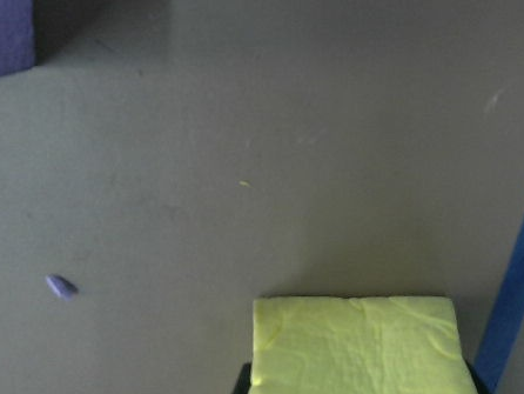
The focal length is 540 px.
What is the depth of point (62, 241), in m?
0.16
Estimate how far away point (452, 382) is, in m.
0.13
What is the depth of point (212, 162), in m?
0.15
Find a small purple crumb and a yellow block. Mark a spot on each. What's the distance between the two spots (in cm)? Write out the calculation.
Small purple crumb: at (61, 284), depth ≈ 16.4 cm
Yellow block: at (364, 376), depth ≈ 13.2 cm
Offset in the image plane ≈ 9.0 cm
Depth offset = 16.4 − 13.2 = 3.2 cm
Distance = √(offset in the image plane² + depth offset²) = √(9.0² + 3.2²) = 9.6 cm
